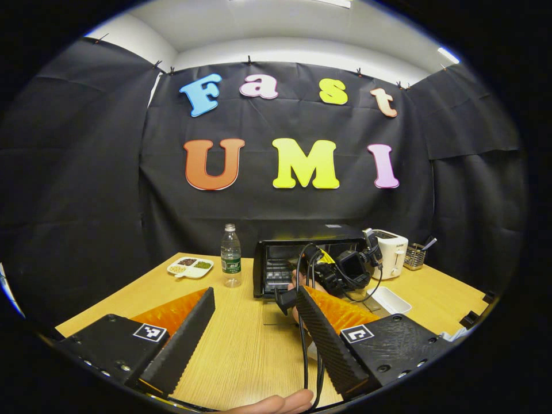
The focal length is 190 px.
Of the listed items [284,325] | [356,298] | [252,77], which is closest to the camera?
[284,325]

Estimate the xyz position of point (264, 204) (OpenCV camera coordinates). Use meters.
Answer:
(-0.055, -0.014, 0.863)

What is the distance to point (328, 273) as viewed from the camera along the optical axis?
31.9 centimetres

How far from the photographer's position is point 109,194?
0.552 meters

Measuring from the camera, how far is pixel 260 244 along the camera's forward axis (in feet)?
1.336

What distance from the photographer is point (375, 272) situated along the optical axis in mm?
495

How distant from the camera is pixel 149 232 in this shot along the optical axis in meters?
0.784

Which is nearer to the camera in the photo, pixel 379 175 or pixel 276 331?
pixel 276 331

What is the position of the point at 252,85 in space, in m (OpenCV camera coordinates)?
(-0.117, -0.793, 0.835)

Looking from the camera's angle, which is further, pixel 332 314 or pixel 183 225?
pixel 183 225

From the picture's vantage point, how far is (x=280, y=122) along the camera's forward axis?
0.869 meters

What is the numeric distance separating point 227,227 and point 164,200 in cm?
51.8

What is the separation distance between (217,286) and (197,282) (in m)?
0.072

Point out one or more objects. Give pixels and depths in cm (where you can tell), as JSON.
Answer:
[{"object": "table", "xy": [239, 345], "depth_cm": 24.1}, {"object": "oven", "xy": [296, 253]}, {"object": "bottle", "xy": [231, 256], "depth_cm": 48.6}]

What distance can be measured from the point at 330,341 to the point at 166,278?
0.597m

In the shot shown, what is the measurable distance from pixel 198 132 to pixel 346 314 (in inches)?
39.06

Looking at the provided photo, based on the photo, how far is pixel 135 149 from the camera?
681 mm

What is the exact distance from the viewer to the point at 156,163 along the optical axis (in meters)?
0.765
